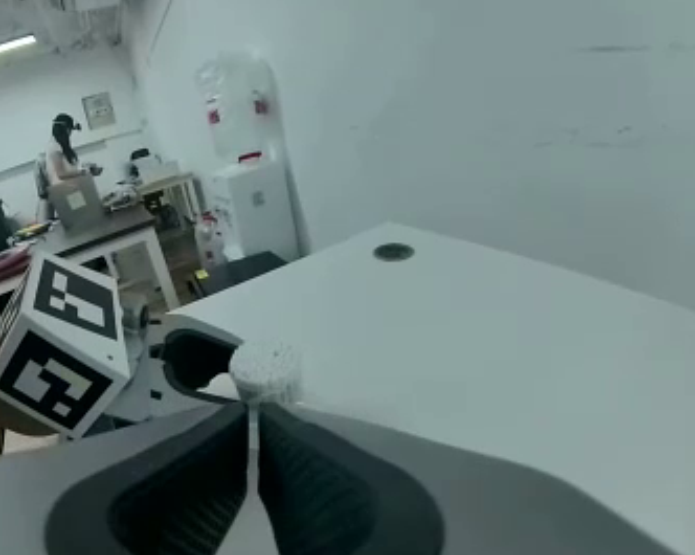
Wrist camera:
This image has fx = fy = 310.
Please tell me the depth of the spot at <505, 189> as seen from the camera. Measure in meters. Digits only.
0.675

How far is the spot at <266, 168> from the spot at <317, 160> in meters? Digits only.
0.252

does the spot at <170, 264> sit further than 4.9 m away from the lens
True or false?
false

What's the range from the camera to the spot at <266, 168> in meters? Digits only.
1.260

Work out how far the spot at <465, 308> is from the camera's viewpoint. Measure in meters. Digits only.
0.404

Depth-wise, the spot at <59, 99> or the spot at <317, 160>: which comes first?
spot at <317, 160>

So how far away from us is the spot at <118, 239> in this picture in meters? Digits only.
0.948

